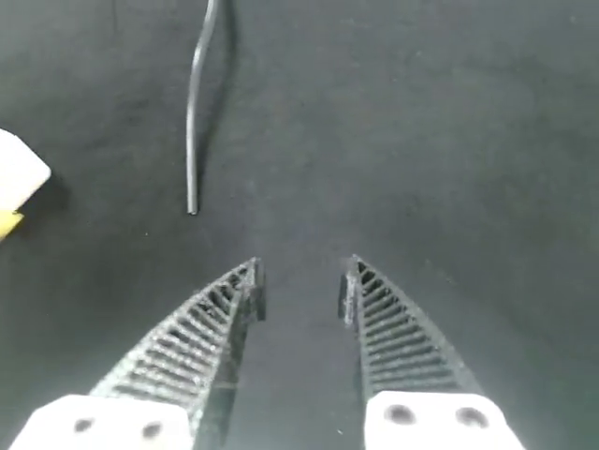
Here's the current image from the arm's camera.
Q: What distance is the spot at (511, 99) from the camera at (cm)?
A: Looks like 22.2 cm.
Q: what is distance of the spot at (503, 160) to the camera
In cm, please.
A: Depth: 21.9 cm.
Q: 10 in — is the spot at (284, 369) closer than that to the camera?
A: Yes.
